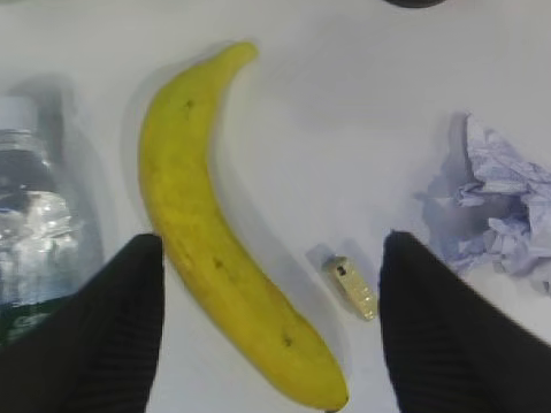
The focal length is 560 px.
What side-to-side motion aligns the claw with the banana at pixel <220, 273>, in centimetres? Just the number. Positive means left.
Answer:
2.3
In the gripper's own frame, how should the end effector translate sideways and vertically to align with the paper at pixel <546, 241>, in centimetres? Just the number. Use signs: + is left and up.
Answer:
-14.0, -8.5
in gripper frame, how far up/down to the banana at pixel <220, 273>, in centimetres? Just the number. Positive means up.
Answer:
-8.5
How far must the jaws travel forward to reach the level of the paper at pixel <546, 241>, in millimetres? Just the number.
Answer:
148
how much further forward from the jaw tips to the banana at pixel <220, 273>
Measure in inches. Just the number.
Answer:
4.7
